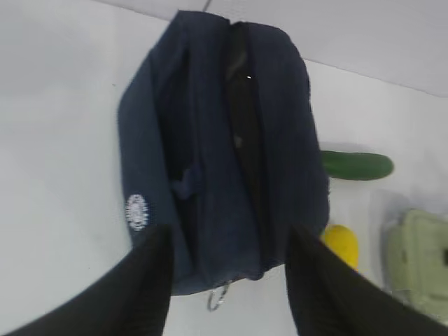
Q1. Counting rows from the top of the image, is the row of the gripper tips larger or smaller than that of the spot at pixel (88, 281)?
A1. smaller

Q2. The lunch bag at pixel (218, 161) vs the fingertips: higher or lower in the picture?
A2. higher

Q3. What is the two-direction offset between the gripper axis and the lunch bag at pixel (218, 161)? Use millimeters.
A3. left 8, then down 21

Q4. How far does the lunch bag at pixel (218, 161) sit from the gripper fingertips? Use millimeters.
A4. 135

